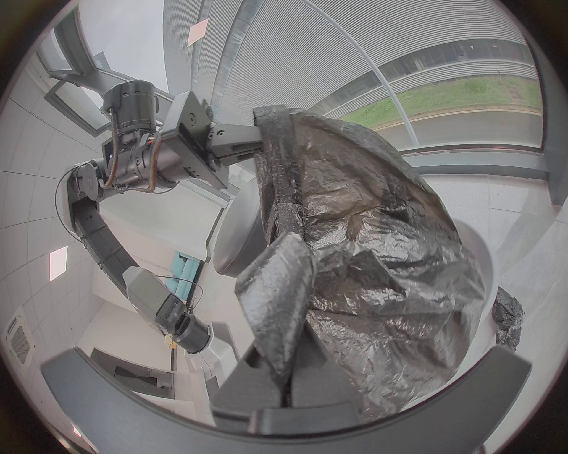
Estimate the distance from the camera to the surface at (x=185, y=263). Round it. 334 cm
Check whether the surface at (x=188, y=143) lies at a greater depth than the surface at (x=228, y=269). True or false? false
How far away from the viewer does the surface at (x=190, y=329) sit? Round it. 28 cm
